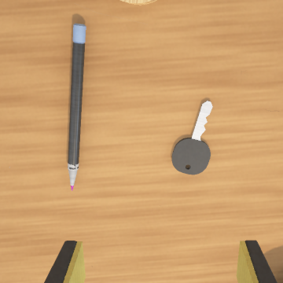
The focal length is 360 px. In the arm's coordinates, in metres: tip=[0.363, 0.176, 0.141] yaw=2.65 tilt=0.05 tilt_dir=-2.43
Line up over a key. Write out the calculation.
Key: at (193, 147)
Going straight down, the gripper lands at: (159, 144)
Error right in the image ≈ 0.026 m
Error up in the image ≈ 0.000 m
Image right, in the arm's axes = (cos(yaw), sin(yaw)) = (cos(2.65), sin(2.65)) = (-0.882, 0.472)
Image up, in the arm's axes = (-sin(yaw), cos(yaw)) = (-0.472, -0.882)
Move = error right * image right + error up * image up = 0.026 * (-0.882, 0.472) + 0.000 * (-0.472, -0.882) = (-0.023, 0.012) m
Target = tip + move = (0.363, 0.176) + (-0.023, 0.012) = (0.340, 0.188) m
Distance to move = sqrt((-0.023)^2 + 0.012^2) = 0.026 m
Already lined up (within 0.02 m)? 0.026 >= 0.02, so no
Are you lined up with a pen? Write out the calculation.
Pen: at (75, 100)
Going straight down, the gripper lands at: (159, 144)
Error right in the image ≈ -0.056 m
Error up in the image ≈ 0.036 m
Image right, in the arm's axes = (cos(yaw), sin(yaw)) = (cos(2.65), sin(2.65)) = (-0.882, 0.472)
Image up, in the arm's axes = (-sin(yaw), cos(yaw)) = (-0.472, -0.882)
Move = error right * image right + error up * image up = -0.056 * (-0.882, 0.472) + 0.036 * (-0.472, -0.882) = (0.032, -0.058) m
Target = tip + move = (0.363, 0.176) + (0.032, -0.058) = (0.395, 0.118) m
Distance to move = sqrt(0.032^2 + (-0.058)^2) = 0.066 m
Lined up (within 0.02 m)? 0.066 >= 0.02, so no
